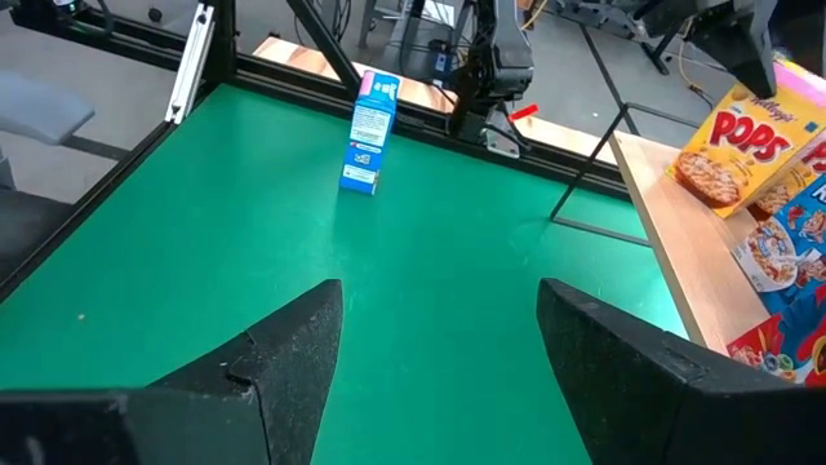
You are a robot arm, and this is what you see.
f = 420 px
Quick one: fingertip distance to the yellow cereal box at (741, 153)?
396 mm

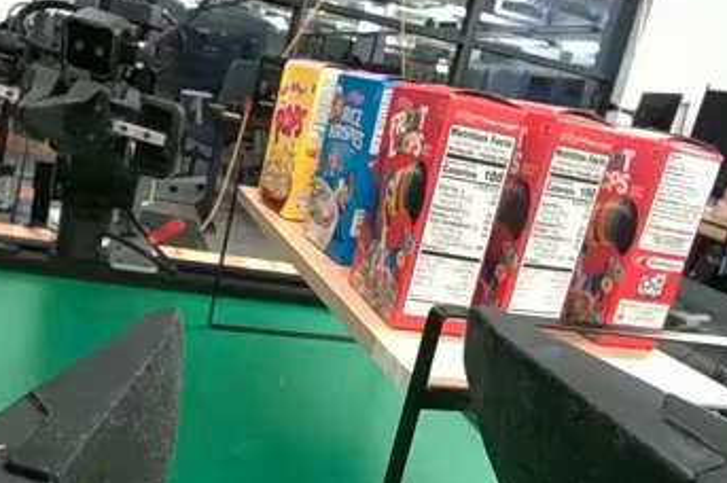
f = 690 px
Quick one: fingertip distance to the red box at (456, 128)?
240 mm

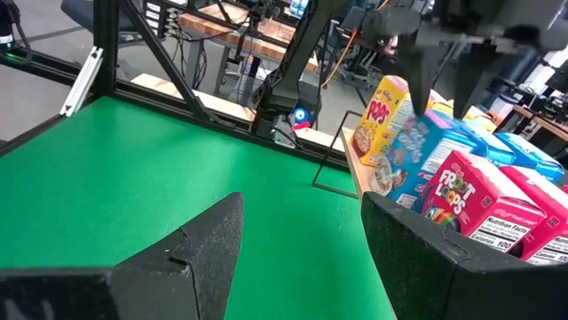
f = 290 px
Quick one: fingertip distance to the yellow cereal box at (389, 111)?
347 mm

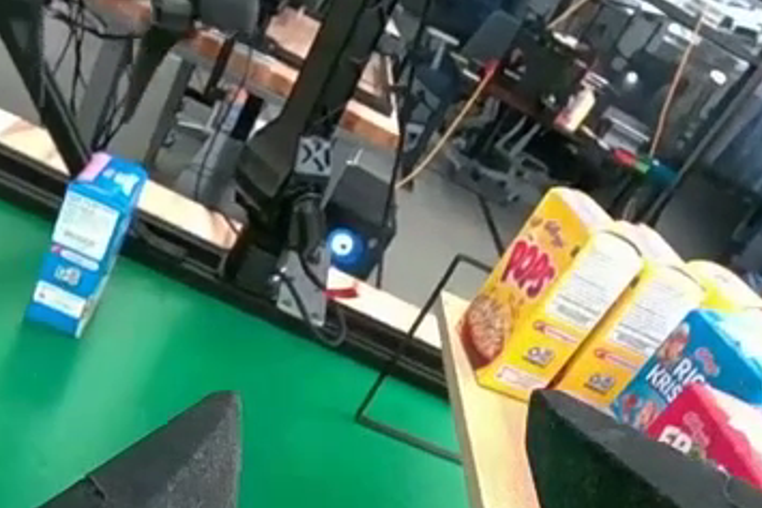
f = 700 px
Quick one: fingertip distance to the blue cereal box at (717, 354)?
304 mm

